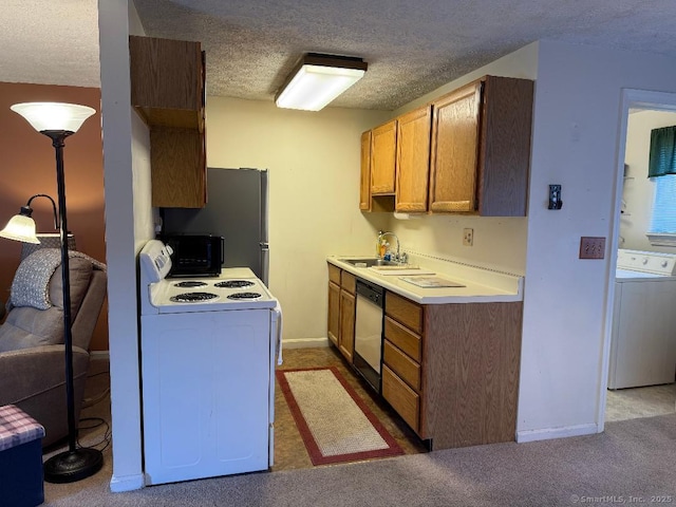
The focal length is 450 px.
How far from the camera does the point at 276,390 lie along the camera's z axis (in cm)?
339

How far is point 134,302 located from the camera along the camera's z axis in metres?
2.07

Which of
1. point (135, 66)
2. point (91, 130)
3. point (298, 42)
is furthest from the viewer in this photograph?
point (91, 130)

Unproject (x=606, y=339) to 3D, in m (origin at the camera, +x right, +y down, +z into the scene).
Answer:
(1.64, 0.53, 2.74)

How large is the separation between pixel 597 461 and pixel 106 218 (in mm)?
2830

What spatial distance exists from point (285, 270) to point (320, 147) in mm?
1222

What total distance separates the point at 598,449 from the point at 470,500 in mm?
1011

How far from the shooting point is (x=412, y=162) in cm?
321

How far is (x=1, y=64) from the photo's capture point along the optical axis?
3201 millimetres

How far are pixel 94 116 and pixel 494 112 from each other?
3.29 m

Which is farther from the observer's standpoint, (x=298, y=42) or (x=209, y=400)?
(x=298, y=42)

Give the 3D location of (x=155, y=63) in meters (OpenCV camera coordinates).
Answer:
(-0.82, -0.86, 2.03)

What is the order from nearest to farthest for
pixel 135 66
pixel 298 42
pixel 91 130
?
pixel 135 66 → pixel 298 42 → pixel 91 130

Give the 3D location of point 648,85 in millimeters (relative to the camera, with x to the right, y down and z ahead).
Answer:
(1840, -1000, 2662)

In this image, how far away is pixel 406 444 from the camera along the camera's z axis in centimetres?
263

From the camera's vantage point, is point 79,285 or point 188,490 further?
point 79,285

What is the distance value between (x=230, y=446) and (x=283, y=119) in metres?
2.89

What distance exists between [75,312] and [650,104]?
364cm

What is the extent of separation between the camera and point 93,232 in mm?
3980

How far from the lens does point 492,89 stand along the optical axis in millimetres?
2400

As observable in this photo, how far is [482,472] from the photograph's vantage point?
2.34 meters

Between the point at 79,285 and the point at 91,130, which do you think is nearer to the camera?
the point at 79,285

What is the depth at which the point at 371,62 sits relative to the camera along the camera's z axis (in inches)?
116
